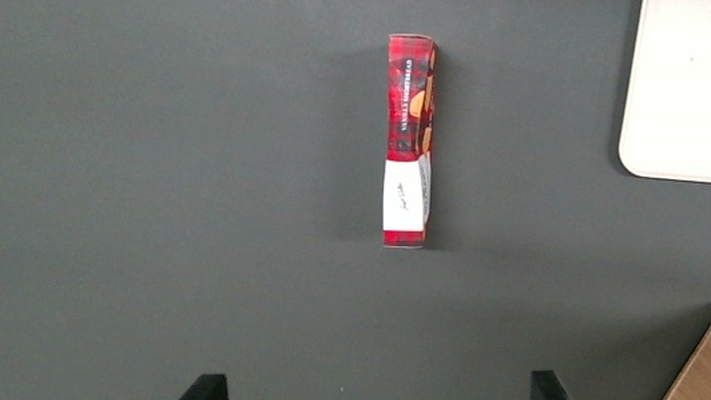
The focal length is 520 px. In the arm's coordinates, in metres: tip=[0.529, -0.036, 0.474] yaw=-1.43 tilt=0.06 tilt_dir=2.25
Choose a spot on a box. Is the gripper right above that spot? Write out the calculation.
Box: pixel (410, 141)
Spot straight below the gripper: (419, 187)
Error right in the picture ~ -0.008 m
Error up in the picture ~ 0.048 m
Picture right, in the arm's axes = (cos(yaw), sin(yaw)) = (cos(-1.43), sin(-1.43)) = (0.140, -0.990)
Picture up, in the arm's axes = (-sin(yaw), cos(yaw)) = (0.990, 0.140)
Move = error right * picture right + error up * picture up = -0.008 * (0.140, -0.990) + 0.048 * (0.990, 0.140) = (0.046, 0.015) m
New position = tip + move = (0.529, -0.036) + (0.046, 0.015) = (0.575, -0.021) m
Length of the move = sqrt(0.046**2 + 0.015**2) = 0.048 m
Lined up (within 0.02 m)? 0.048 >= 0.02, so no
